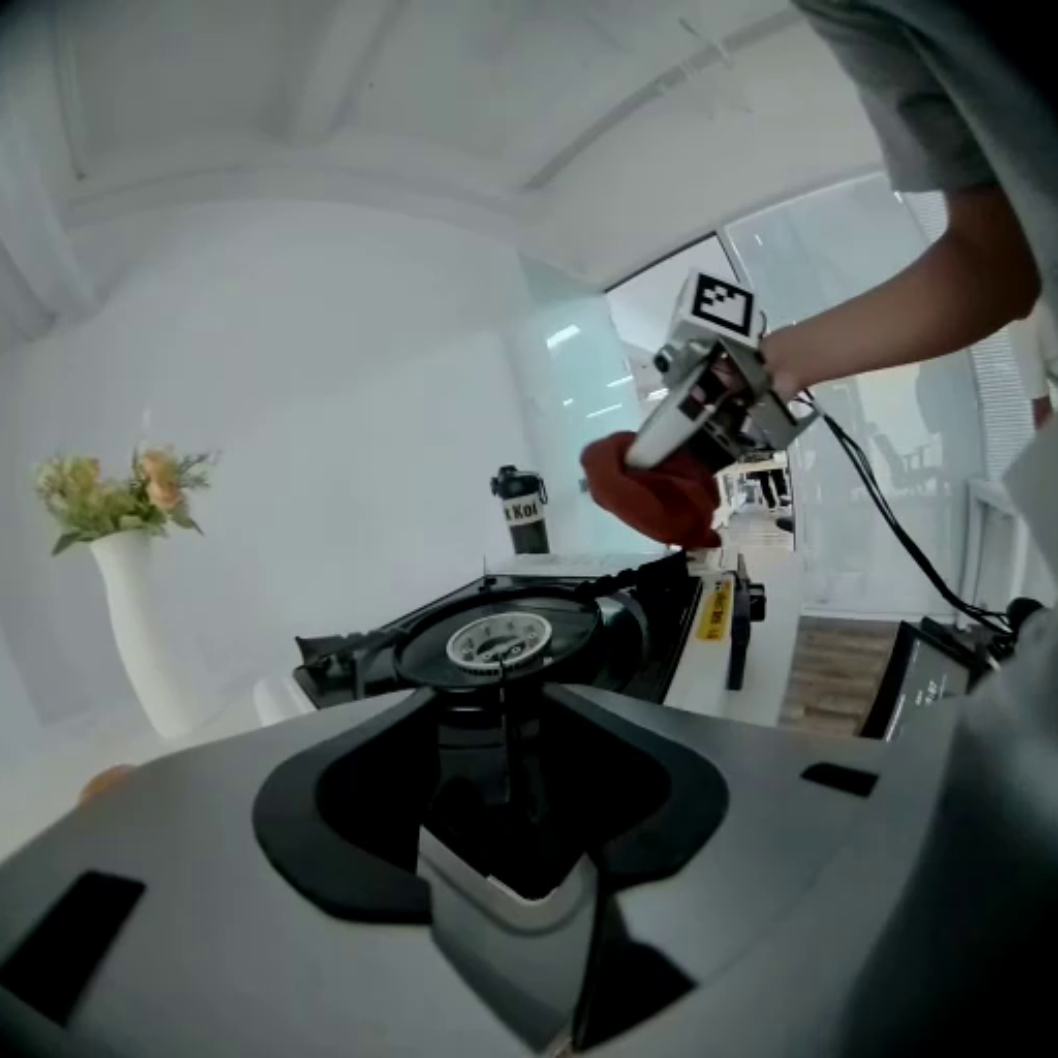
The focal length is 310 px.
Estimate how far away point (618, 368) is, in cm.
186.7
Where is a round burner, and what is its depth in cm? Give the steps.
Position in the image: (503, 635)
Endpoints: (458, 664), (541, 617)
Apparent size = sqrt((541 - 458)**2 + (664 - 617)**2) = 95 px
True size ~ 5.5 cm
Distance = focal length * true size / apparent size = 310 * 5.5 / 95 = 17.9 cm
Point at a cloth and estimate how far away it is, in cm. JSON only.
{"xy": [656, 494], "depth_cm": 23.0}
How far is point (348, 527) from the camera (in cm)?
96.2
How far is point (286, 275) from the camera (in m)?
0.798
